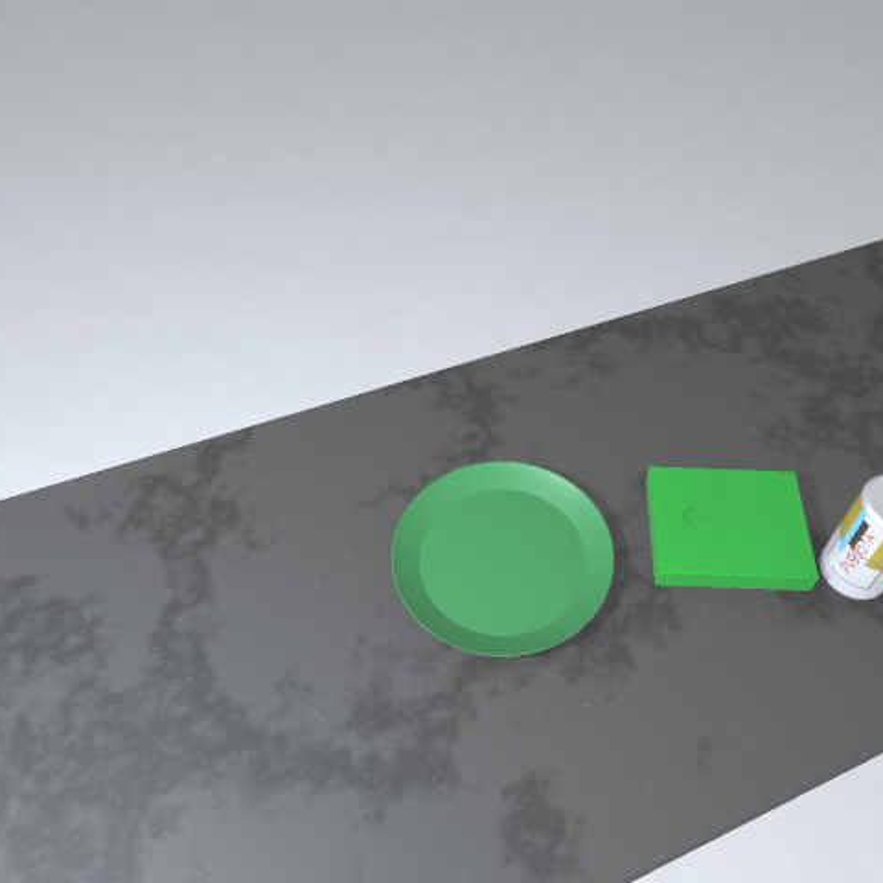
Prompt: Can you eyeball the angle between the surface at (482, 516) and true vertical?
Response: About 90°.

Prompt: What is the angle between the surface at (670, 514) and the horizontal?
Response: About 0°.

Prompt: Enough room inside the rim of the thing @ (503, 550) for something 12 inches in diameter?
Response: No.

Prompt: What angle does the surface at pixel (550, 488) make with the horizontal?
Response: About 30°.

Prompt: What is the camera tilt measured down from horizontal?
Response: About 52°.

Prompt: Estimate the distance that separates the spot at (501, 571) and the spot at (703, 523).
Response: About 8 inches.

